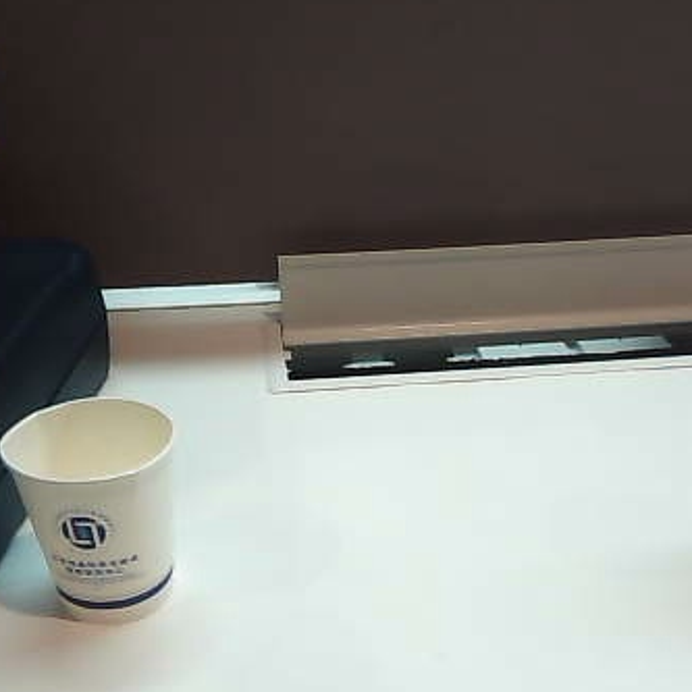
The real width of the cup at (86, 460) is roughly 6 cm.
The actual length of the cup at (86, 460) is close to 10 cm.
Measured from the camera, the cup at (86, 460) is 44 cm away.
